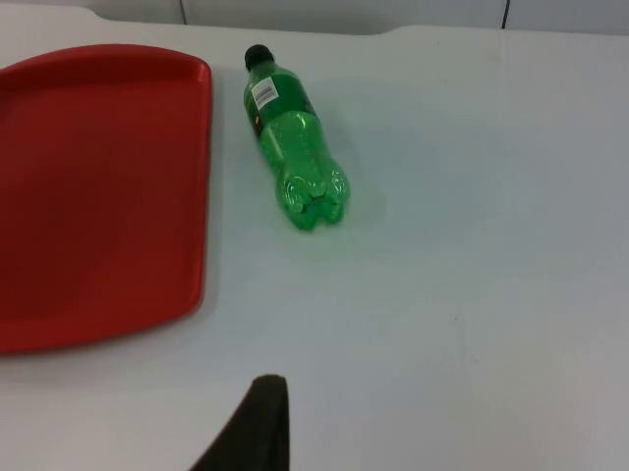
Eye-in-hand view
Input: Less than 30 cm between the lens and the point at 372,409?
Output: nope
Input: how far away is the point at 146,451 from the camera in this shot
[centimetres]
Output: 39.6
Input: The point at 397,326 closer than 91 cm to the lens?
Output: yep
Input: How far off is the point at 146,451 from the point at 372,409 (centimetres)?
Output: 15.2
